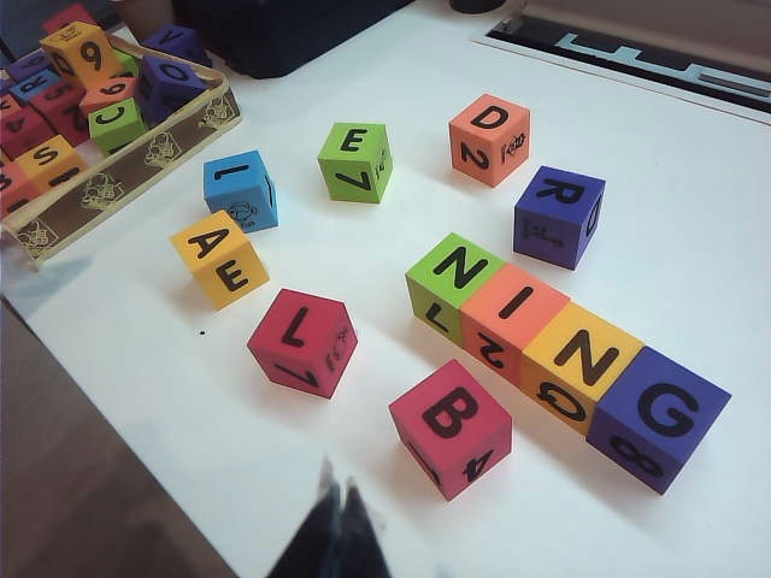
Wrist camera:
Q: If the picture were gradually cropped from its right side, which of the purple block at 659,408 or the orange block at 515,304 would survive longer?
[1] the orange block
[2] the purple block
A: [1] the orange block
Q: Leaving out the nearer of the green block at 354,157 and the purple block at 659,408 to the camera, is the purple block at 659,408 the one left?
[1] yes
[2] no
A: [2] no
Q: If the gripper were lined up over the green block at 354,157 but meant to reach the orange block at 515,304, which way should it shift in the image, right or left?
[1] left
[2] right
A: [2] right
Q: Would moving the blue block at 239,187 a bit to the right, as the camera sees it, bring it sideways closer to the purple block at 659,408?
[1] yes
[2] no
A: [1] yes
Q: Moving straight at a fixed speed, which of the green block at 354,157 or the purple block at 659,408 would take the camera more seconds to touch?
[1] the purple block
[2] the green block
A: [2] the green block
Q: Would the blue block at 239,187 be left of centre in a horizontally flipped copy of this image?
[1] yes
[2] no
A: [2] no
